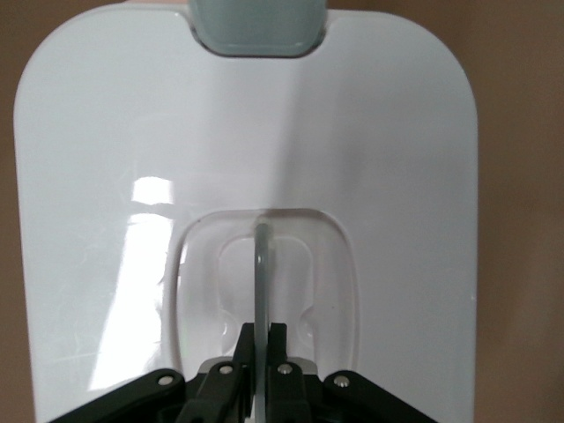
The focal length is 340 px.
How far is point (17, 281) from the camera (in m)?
0.34
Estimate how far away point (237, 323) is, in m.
0.21
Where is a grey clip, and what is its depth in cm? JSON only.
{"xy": [256, 25], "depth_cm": 17.9}
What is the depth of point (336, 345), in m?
0.21
